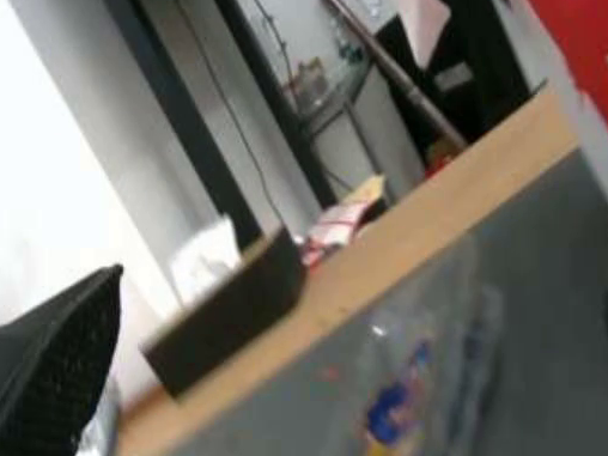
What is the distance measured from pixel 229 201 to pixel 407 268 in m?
0.48

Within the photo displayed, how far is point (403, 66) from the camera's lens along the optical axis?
8.695 feet

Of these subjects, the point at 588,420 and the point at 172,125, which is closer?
the point at 588,420

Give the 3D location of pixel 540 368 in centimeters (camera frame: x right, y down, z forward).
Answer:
(14.0, 6.3, 33.9)

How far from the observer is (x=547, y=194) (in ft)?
1.66

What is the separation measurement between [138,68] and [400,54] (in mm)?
1760

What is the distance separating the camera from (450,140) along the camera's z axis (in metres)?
2.59

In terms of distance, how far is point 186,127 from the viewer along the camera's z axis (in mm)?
992

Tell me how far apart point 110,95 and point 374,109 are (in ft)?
4.52

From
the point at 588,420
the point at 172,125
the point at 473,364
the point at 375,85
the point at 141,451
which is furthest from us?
the point at 375,85

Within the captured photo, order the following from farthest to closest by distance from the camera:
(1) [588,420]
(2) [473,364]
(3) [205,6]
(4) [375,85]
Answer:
(4) [375,85] > (3) [205,6] > (2) [473,364] > (1) [588,420]

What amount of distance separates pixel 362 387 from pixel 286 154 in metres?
1.01

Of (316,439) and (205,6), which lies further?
(205,6)

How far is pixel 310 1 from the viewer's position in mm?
2664

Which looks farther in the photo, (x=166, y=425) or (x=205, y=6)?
(x=205, y=6)

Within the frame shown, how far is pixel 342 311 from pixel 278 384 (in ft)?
0.31

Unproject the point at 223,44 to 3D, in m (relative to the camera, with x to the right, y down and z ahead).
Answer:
(-0.184, -0.310, 1.345)

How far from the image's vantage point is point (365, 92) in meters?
2.22

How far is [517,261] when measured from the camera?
45.6 cm

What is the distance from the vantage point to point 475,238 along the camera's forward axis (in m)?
0.54

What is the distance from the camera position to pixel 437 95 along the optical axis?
8.582 feet

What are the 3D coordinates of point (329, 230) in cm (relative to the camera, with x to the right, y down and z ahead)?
(5.9, 0.7, 134.1)

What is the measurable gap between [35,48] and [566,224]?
0.75 m
